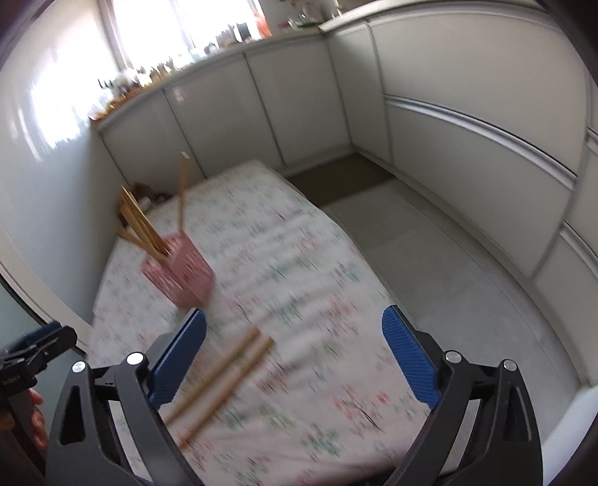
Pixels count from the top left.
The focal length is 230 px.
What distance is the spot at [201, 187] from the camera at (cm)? Close to 65.1 cm.
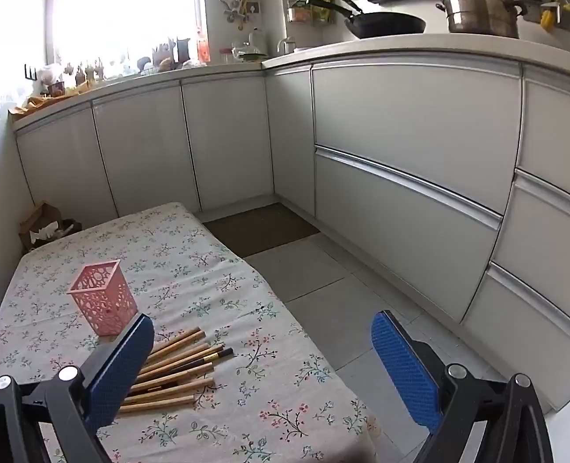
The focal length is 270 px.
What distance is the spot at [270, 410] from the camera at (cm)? Close to 24.7 cm.
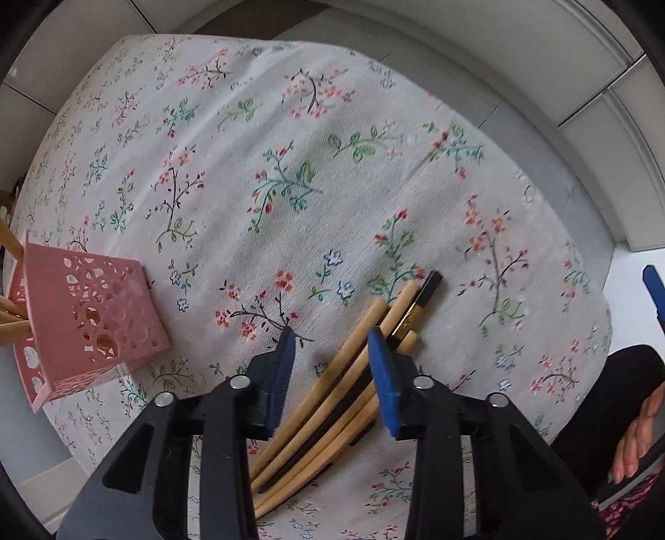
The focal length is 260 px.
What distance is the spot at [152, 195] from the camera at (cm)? Close to 14.2 cm.
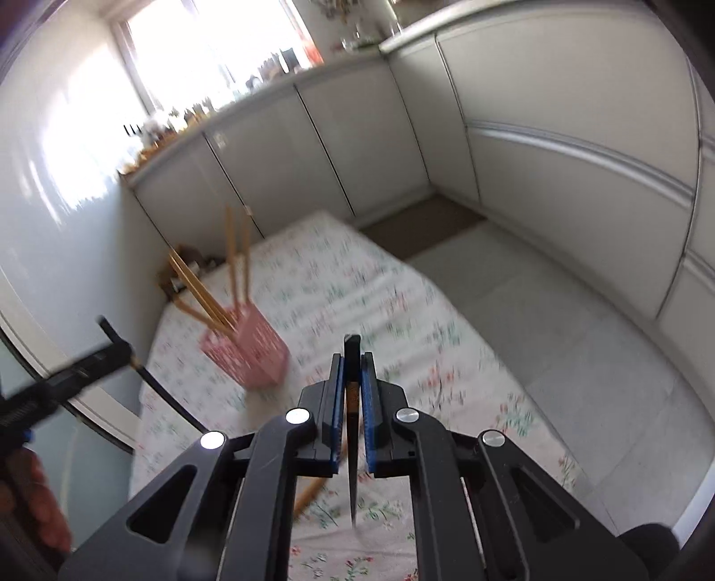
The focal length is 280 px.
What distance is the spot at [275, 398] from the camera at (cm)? Close to 32.3 cm.
